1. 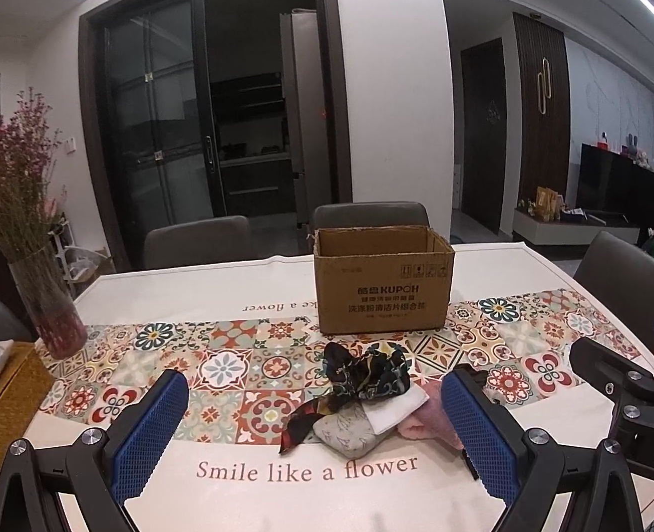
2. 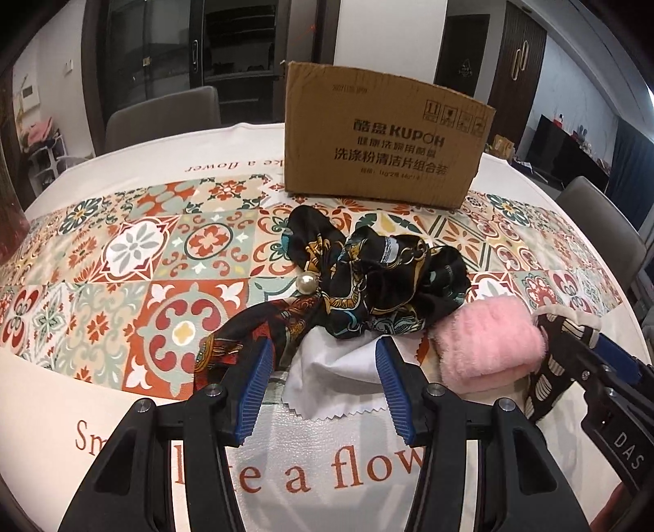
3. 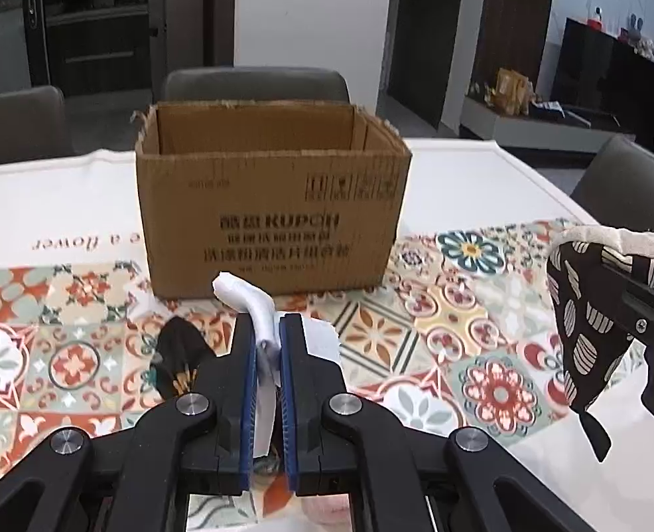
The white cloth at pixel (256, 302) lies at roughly 0.13 m from the camera.
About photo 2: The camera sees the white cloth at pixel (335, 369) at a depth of 0.13 m.
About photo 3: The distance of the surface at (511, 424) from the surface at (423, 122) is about 3.13 m.
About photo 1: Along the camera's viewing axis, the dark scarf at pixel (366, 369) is 0.37 m out.
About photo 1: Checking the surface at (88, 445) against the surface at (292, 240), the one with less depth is the surface at (88, 445).
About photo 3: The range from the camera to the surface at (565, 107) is 2.65 m.
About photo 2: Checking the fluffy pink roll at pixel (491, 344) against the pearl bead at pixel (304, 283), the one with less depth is the fluffy pink roll.
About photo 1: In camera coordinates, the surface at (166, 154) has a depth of 1.55 m.
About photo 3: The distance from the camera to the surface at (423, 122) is 3.10 m.
